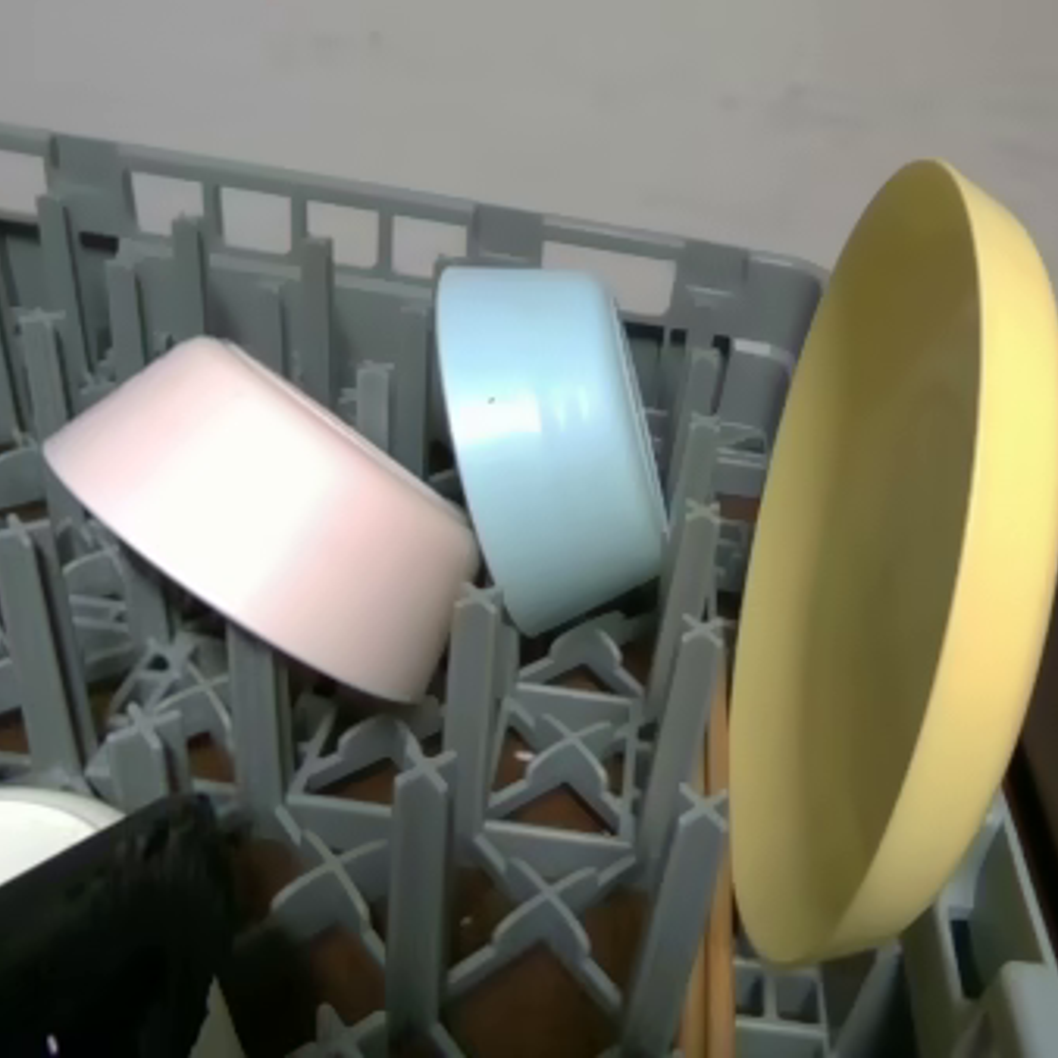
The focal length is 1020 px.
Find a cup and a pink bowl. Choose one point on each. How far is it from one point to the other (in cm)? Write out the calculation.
Cup: at (546, 411), depth ≈ 27.3 cm
Pink bowl: at (245, 493), depth ≈ 23.3 cm
Gap in the image plane ≈ 6.8 cm
Depth gap = 27.3 - 23.3 = 4.0 cm
Straight-line distance = √(gap in the image plane² + depth gap²) = √(6.8² + 4.0²) = 7.9 cm
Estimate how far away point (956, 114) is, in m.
0.549
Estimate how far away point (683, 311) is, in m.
0.456
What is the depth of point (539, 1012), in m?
0.243
